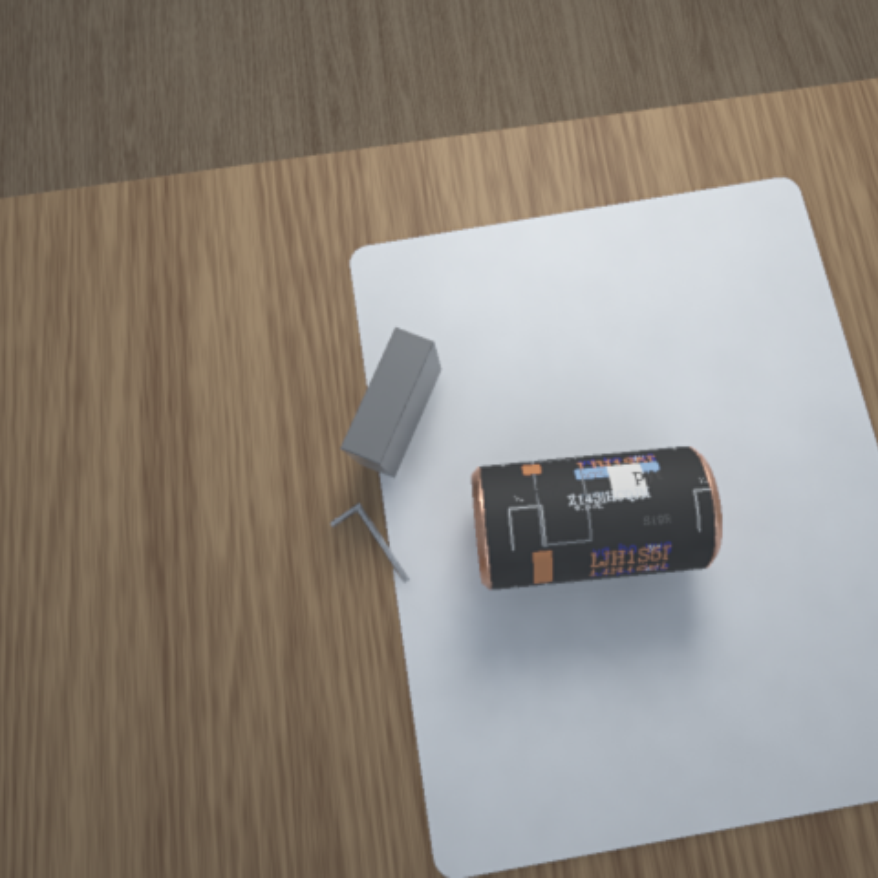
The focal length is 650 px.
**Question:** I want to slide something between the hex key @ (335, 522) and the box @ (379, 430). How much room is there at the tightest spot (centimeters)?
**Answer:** approx. 2 cm

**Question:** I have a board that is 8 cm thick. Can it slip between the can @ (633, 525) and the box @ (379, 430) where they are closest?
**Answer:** no

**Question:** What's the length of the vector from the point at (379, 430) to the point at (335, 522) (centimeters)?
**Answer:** approx. 7 cm

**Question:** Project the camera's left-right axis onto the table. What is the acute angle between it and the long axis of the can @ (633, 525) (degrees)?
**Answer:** approx. 5 degrees

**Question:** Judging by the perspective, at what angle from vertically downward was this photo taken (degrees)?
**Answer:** approx. 13 degrees

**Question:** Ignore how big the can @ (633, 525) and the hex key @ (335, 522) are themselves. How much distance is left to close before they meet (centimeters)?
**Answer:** approx. 4 cm

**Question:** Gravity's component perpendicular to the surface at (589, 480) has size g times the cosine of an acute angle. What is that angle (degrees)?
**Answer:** approx. 30 degrees

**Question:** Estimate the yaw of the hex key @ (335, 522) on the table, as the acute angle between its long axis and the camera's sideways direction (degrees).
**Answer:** approx. 56 degrees

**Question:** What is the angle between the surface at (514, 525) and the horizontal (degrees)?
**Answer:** approx. 5 degrees

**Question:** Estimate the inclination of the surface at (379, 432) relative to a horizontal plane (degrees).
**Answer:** approx. 1 degree

